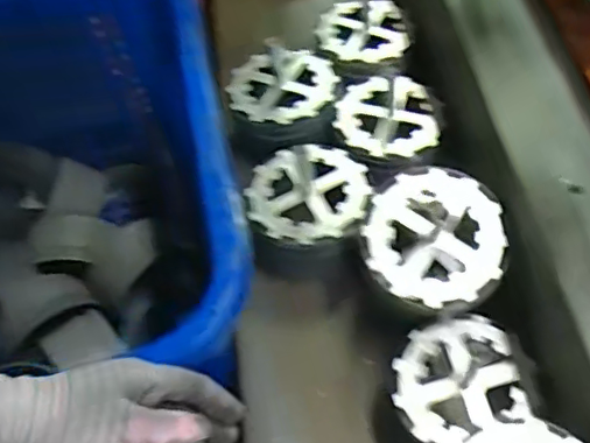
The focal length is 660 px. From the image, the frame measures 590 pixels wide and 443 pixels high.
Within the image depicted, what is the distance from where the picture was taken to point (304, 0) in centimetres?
110.1

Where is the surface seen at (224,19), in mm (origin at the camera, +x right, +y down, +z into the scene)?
(-113, -346, 1140)

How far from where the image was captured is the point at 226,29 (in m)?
1.151

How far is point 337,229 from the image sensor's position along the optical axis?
2.235 feet

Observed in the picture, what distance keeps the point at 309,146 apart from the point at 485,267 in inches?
10.41

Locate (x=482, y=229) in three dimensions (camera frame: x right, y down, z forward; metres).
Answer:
(0.175, 0.007, 0.593)

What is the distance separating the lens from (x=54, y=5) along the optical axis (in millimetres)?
986

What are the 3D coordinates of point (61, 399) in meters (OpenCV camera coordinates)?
(-0.135, 0.105, 0.435)

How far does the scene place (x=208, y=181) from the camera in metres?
0.674

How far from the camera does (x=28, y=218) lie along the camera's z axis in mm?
1020

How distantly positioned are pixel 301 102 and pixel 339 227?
0.623 ft

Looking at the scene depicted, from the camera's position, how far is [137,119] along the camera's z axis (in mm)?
1159

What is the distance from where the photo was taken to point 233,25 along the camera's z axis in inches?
45.16

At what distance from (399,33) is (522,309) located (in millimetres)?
433

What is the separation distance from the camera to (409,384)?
580mm
